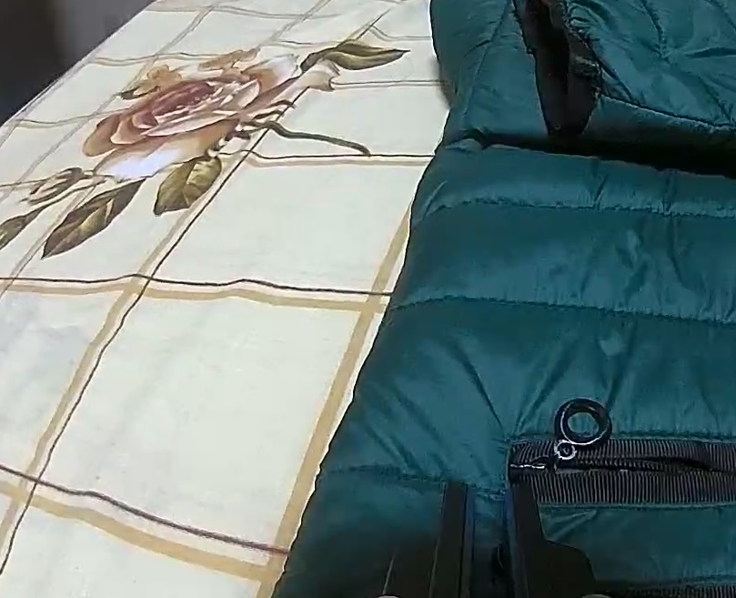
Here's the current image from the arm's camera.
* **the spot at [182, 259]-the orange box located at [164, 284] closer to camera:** No orange box visible
* **dark green quilted puffer jacket (x, y):** [718, 322]
